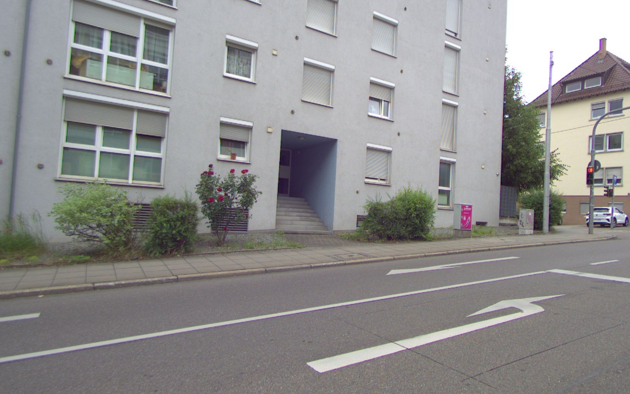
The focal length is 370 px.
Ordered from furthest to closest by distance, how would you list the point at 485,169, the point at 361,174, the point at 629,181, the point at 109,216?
the point at 629,181
the point at 485,169
the point at 361,174
the point at 109,216

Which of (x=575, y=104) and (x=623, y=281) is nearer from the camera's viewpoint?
(x=623, y=281)

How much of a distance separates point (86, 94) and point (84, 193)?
349 centimetres

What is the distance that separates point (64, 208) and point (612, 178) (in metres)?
33.1

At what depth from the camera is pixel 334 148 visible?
15.0 m

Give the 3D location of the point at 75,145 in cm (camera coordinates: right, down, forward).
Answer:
(-682, -141, 1064)

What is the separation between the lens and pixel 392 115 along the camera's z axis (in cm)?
1651

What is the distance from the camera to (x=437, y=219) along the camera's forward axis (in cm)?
1801

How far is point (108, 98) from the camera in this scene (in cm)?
1086

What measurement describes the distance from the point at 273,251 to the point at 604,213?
30.0m

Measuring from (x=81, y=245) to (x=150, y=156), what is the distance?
3.24 meters

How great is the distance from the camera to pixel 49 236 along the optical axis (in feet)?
33.5

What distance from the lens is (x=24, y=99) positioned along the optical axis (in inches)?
389

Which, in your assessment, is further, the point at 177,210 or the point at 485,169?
the point at 485,169

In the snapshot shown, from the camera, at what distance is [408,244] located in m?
12.1

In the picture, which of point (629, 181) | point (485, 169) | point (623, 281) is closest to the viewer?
point (623, 281)

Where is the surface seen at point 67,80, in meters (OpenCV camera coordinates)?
(-6.88, -3.10, 10.36)

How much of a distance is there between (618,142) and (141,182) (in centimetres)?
3778

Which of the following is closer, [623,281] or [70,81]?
[623,281]

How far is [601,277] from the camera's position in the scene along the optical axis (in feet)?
24.1

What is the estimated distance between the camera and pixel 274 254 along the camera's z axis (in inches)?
381

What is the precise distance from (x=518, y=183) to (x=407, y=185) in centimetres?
1003

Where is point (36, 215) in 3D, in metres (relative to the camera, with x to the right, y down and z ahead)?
(-7.06, 0.45, 9.51)
